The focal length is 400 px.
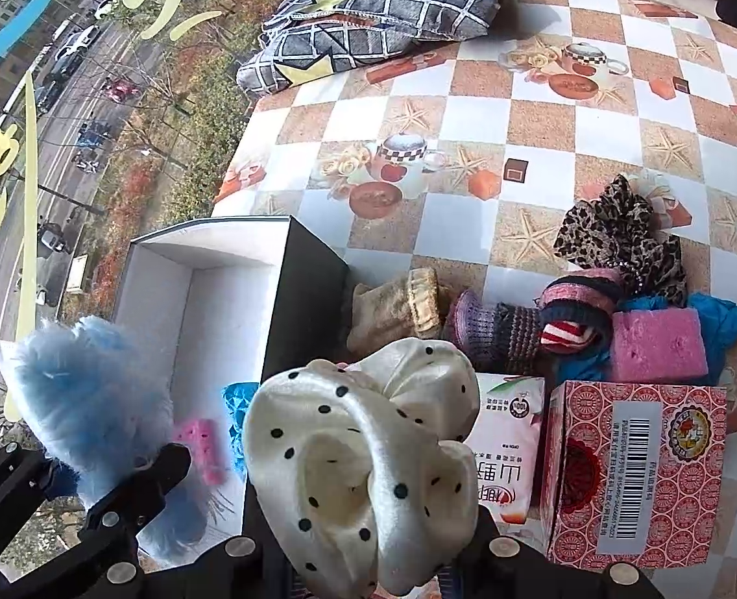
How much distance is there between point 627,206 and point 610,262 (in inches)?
2.02

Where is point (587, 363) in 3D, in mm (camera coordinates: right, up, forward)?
(150, -39, 243)

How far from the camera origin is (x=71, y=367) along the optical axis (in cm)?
10.6

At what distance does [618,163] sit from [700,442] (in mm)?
277

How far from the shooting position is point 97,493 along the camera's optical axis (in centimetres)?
11.5

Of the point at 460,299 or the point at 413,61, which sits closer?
the point at 460,299

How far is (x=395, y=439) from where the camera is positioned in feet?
0.244

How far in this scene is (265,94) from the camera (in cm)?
47.6

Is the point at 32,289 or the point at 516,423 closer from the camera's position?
the point at 516,423

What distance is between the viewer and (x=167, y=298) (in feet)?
1.324

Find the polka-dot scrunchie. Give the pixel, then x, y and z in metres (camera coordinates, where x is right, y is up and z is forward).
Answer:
[362, 451], at (-0.001, -0.030, 0.076)

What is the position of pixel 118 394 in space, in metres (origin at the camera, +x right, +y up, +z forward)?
(-0.088, -0.030, 0.118)

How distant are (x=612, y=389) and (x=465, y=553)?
9.6cm

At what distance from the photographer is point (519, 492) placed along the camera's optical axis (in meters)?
0.205

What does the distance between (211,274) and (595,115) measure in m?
0.435

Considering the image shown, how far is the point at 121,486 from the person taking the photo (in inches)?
4.57

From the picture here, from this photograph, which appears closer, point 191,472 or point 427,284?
point 191,472

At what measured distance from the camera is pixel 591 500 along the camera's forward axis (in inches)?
4.81
